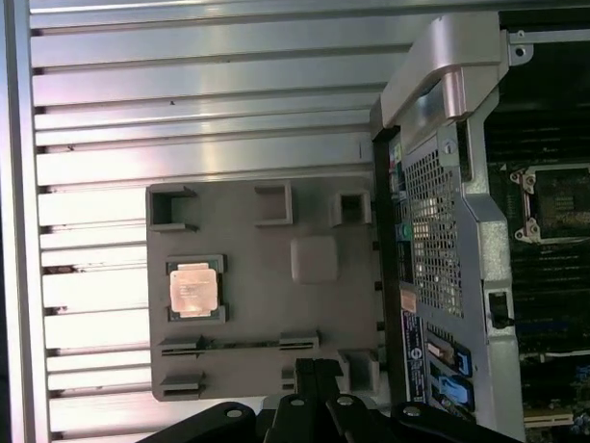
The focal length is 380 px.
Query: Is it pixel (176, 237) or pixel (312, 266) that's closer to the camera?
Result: Pixel (312, 266).
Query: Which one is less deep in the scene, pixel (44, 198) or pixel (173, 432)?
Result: Pixel (173, 432).
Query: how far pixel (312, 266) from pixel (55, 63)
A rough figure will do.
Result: 342 millimeters.
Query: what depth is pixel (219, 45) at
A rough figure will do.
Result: 385 millimeters.
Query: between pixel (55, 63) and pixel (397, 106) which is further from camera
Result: Pixel (55, 63).
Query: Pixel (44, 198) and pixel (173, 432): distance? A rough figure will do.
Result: 358 millimeters.
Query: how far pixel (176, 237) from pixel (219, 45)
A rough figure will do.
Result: 197 millimeters.
